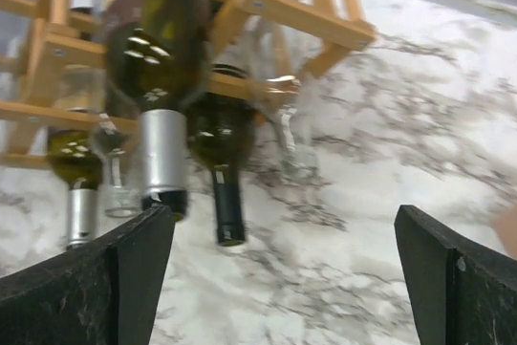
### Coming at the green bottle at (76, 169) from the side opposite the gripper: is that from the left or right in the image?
Left

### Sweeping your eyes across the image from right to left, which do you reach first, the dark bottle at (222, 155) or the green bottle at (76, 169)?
The dark bottle

